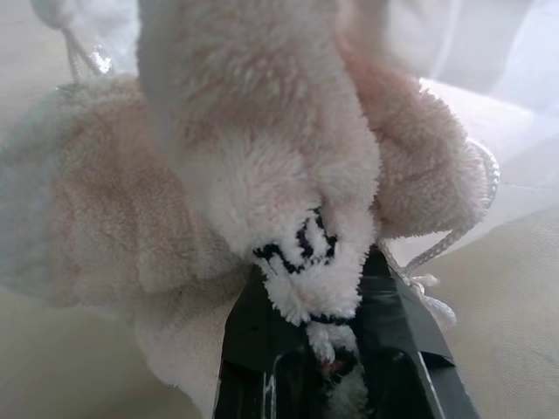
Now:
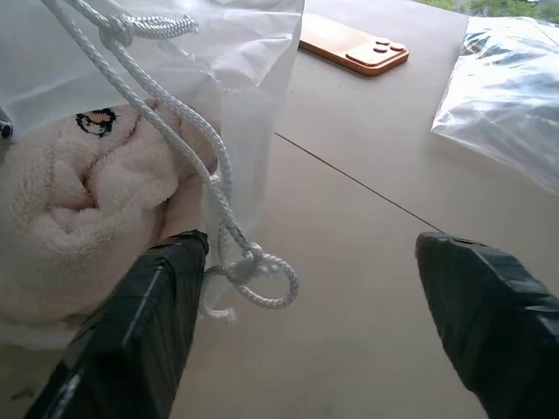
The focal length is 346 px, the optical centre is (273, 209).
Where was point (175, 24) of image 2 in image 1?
moved
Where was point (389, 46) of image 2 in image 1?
out of view
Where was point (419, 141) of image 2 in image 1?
out of view
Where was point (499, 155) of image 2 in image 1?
out of view
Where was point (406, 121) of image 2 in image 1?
out of view
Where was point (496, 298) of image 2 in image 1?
on the gripper
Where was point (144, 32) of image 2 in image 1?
moved
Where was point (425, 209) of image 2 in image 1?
out of view
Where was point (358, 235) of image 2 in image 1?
out of view
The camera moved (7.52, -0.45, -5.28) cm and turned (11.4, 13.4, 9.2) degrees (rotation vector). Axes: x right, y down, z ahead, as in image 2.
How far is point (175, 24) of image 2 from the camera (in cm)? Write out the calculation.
Match in image 1: it moved, so can't triangulate
Depth ~ 10.0 cm
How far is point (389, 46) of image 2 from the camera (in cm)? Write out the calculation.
Match in image 1: out of view, so can't triangulate
Depth ~ 36.0 cm
